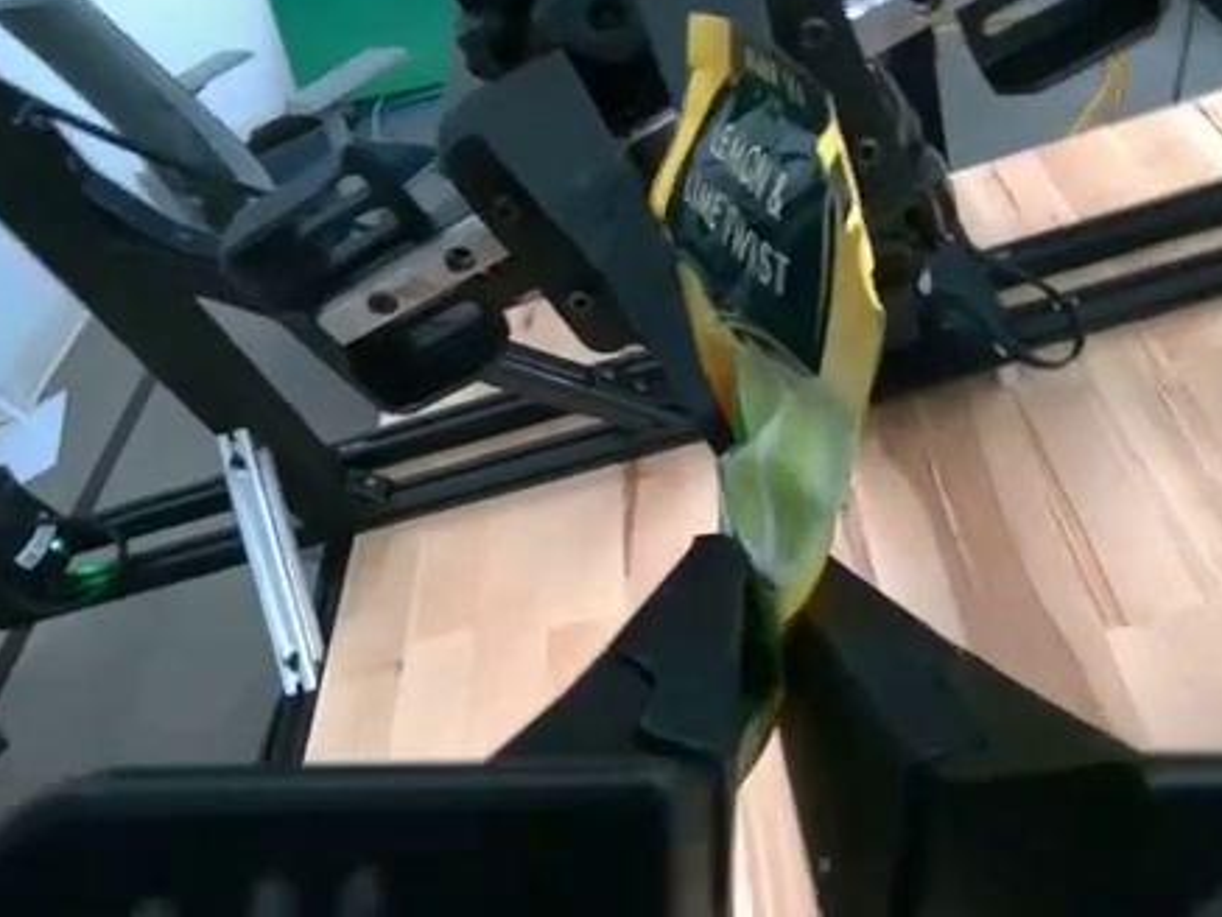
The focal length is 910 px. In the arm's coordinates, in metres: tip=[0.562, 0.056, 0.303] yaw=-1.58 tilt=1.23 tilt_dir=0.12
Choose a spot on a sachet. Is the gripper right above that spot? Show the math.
Sachet: pixel (764, 219)
Going straight down, the gripper lands: below the image
Offset right in the image: about 0.013 m
Offset up in the image: about 0.016 m
Image right, in the arm's axes = (cos(yaw), sin(yaw)) = (cos(-1.58), sin(-1.58)) = (-0.009, -1.000)
Image up, in the arm's axes = (-sin(yaw), cos(yaw)) = (1.000, -0.009)
Move = offset right * image right + offset up * image up = 0.013 * (-0.009, -1.000) + 0.016 * (1.000, -0.009) = (0.016, -0.013) m
Goal = tip + move = (0.562, 0.056) + (0.016, -0.013) = (0.578, 0.043) m
Length of the move = sqrt(0.016^2 + (-0.013)^2) = 0.021 m
Lined up (within 0.02 m)? 0.021 >= 0.02, so no
